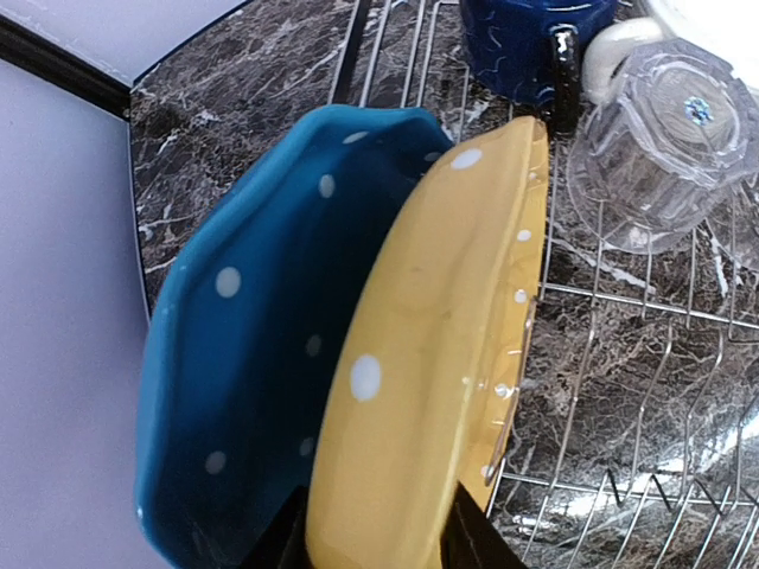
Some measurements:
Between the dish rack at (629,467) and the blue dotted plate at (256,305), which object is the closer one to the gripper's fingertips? The blue dotted plate.
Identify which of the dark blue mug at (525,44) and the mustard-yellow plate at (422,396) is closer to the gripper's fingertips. The mustard-yellow plate.
